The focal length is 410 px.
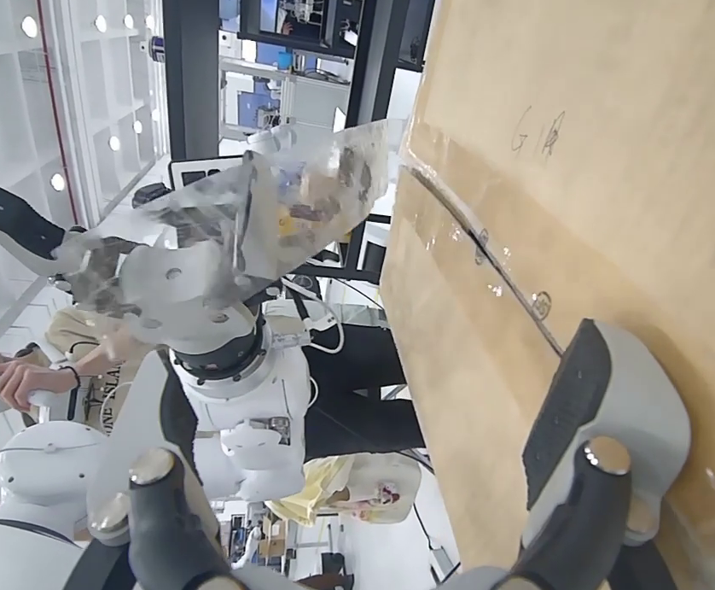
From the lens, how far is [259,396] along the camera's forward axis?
34.0 centimetres

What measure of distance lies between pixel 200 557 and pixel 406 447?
98.7 centimetres

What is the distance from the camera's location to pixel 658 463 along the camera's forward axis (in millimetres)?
73

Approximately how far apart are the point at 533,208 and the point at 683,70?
0.070 metres

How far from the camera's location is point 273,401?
0.350 metres

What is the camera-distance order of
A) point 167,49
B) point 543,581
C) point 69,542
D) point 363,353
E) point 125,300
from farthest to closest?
point 363,353 > point 167,49 > point 69,542 > point 125,300 > point 543,581

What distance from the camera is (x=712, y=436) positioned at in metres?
0.084

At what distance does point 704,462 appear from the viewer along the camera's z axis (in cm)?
8.4

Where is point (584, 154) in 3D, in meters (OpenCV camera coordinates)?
(0.080, -0.049, 0.139)

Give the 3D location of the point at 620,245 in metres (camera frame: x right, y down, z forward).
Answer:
(0.083, -0.015, 0.122)

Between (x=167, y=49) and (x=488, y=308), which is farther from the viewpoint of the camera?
(x=167, y=49)

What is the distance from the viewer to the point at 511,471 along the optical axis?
165mm

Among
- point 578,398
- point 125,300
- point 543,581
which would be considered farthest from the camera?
point 125,300

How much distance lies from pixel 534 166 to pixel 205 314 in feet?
0.640

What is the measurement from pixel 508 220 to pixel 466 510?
5.56 inches

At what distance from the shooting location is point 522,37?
18.3 centimetres

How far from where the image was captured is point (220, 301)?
0.812ft

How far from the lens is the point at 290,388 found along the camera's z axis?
1.175ft

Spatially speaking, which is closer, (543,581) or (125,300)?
(543,581)

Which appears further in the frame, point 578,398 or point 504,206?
point 504,206

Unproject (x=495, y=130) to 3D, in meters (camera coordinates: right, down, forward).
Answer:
(0.067, -0.079, 0.197)

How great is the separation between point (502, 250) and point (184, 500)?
0.518 feet
